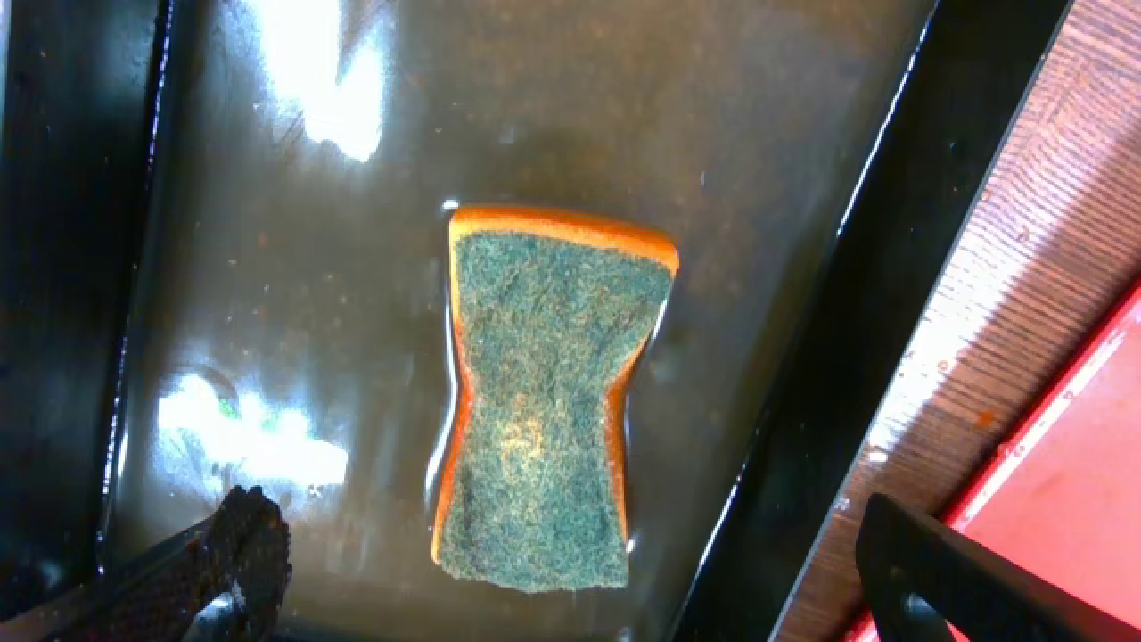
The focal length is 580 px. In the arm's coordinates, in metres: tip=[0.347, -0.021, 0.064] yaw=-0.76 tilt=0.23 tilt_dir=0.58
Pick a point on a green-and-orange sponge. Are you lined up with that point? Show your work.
Green-and-orange sponge: at (542, 419)
Going straight down, the gripper lands at: (560, 420)
Gap right in the image ≈ -0.004 m
Gap up in the image ≈ 0.000 m
Image right, in the arm's axes = (cos(yaw), sin(yaw)) = (cos(-0.76), sin(-0.76)) = (0.725, -0.689)
Image up, in the arm's axes = (-sin(yaw), cos(yaw)) = (0.689, 0.725)
Move = gap right × image right + gap up × image up = -0.004 × (0.725, -0.689) + 0.000 × (0.689, 0.725) = (-0.003, 0.003) m
New position = tip + move = (0.347, -0.021) + (-0.003, 0.003) = (0.344, -0.018) m
Distance to move = √((-0.003)² + 0.003²) = 0.004 m
Lined up (within 0.02 m)? 0.004 < 0.02, so yes
